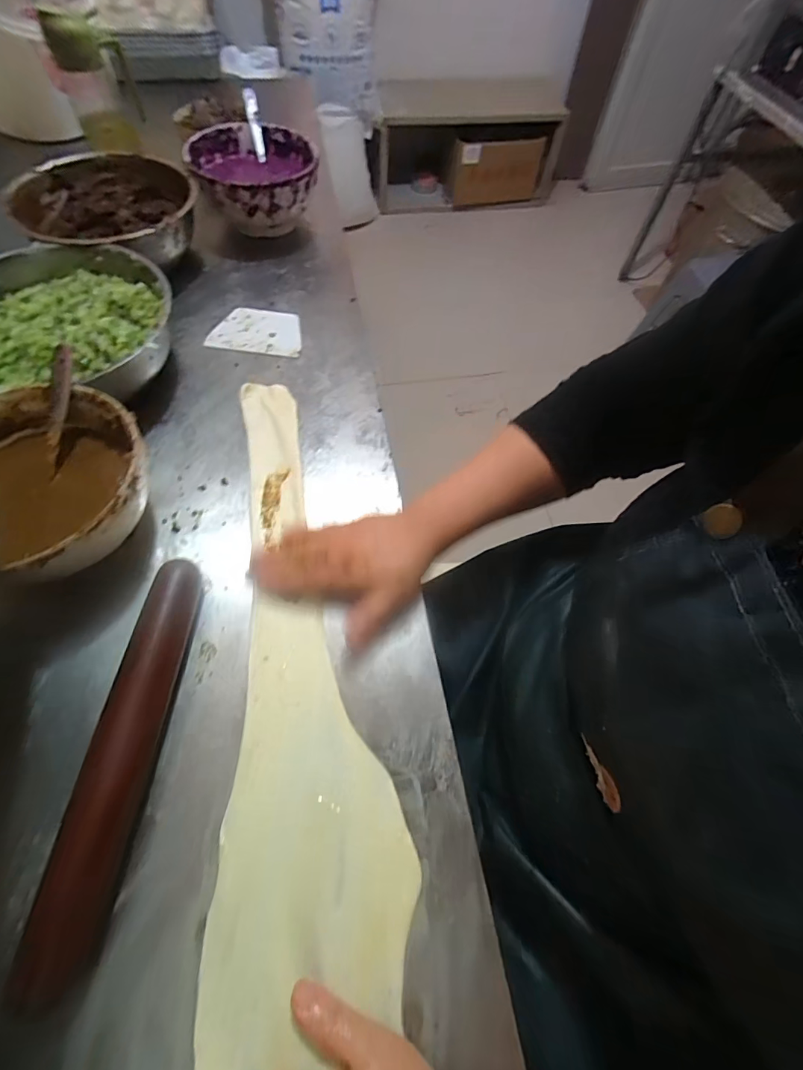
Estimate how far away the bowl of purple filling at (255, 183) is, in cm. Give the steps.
Edges: (183, 162), (319, 162)
Real size ≈ 19.7 cm
Size in pixels = 319 − 183 = 136 px
Focal length ≈ 430 px
Distance = focal length × real size / size in pixels = 430 × 19.7 / 136 = 62.3 cm
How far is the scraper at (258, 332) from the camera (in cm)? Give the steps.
Edges: (209, 333), (302, 345)
Real size ≈ 11.8 cm
Size in pixels = √((302 − 209)² + (345 − 333)²) = 94 px
Distance = focal length × real size / size in pixels = 430 × 11.8 / 94 = 54.0 cm
